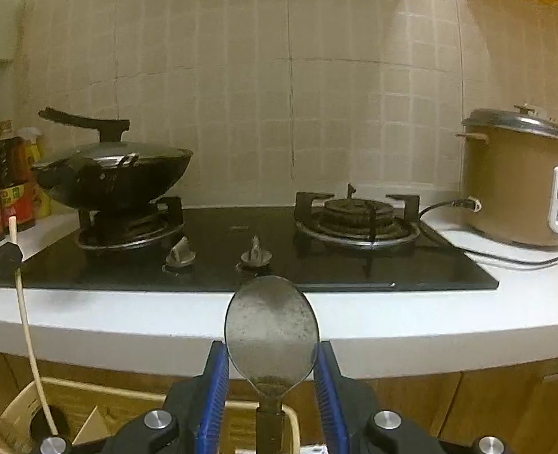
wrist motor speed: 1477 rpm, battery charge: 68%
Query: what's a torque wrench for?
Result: it's for tightening bolts or nuts to a set torque.
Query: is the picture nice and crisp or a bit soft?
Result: it's a bit soft and grainy, with a dull yellowish tint.
Query: How far off is the lidded wok at pixel [115, 173] from whoever took this picture? Report lengths in cm. Format: JSON
Result: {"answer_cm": 46.5}
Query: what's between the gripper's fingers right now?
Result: it's got a utensil with a grey oval head and a dark handle.
Query: I'd like the distance from the camera to the white counter at pixel [389, 321]. Report lengths in cm. Format: JSON
Result: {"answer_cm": 31.9}
Query: Tell me if the metal spoon at pixel [273, 327] is beyond 6.7 centimeters from the camera. Format: JSON
Result: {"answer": true}
Query: Distance of the lidded wok at pixel [115, 173] relative to the metal spoon at pixel [273, 327]? Report lengths in cm. Format: JSON
Result: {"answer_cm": 42.9}
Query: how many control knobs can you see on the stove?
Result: two knobs
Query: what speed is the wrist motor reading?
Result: the wrist motor is reading 1477 rpm.
